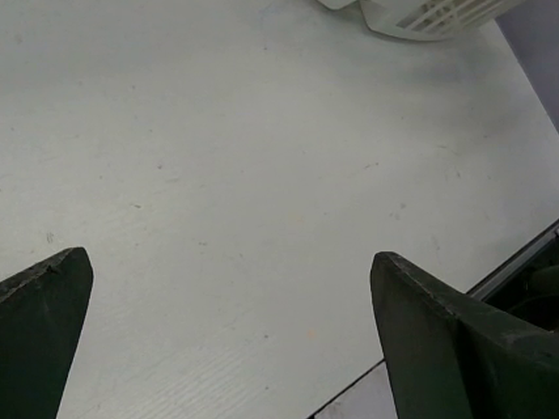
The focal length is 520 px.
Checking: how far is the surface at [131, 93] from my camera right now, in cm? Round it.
40 centimetres
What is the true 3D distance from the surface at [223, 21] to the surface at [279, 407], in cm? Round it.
33 centimetres
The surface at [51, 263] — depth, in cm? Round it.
13 centimetres
